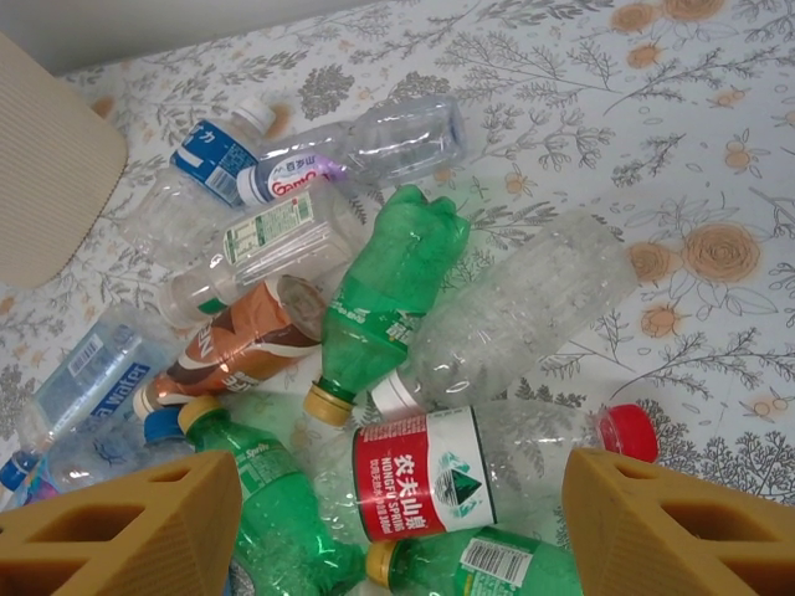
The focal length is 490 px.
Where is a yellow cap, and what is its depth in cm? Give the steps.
Position in the image: (321, 404)
Opposite edges: (307, 396), (346, 418)
Size in pixels = √((346 - 307)² + (418 - 396)²) = 45 px
Actual size ≈ 2.8 cm
Distance from the camera = focal length × actual size / size in pixels = 490 × 2.8 / 45 = 30.5 cm
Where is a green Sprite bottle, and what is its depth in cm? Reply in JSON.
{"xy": [487, 561], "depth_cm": 23.1}
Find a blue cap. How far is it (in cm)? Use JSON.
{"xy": [162, 425], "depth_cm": 34.3}
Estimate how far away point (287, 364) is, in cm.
33.0
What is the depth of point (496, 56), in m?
0.400
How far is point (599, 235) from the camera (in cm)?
26.0
